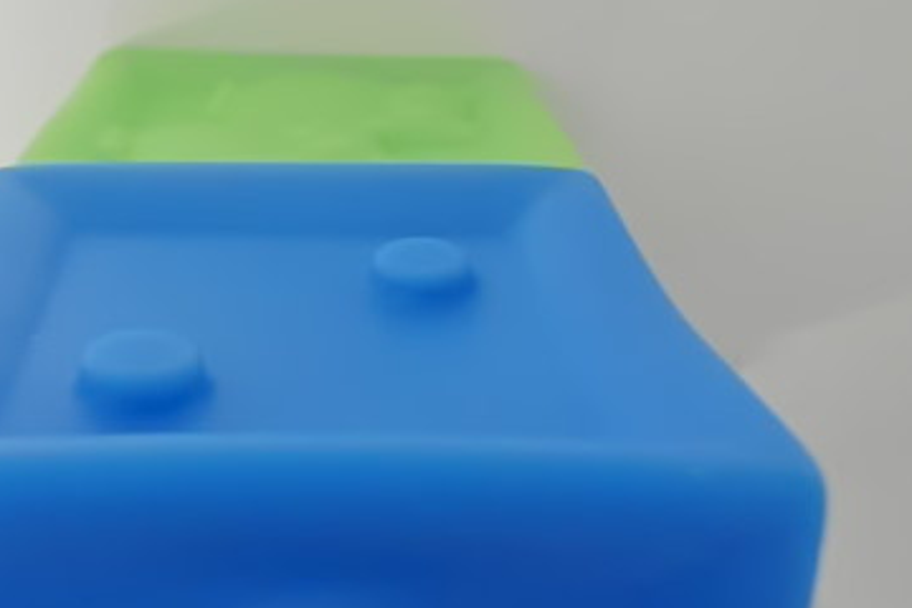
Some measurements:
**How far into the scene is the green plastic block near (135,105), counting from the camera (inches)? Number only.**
5.2

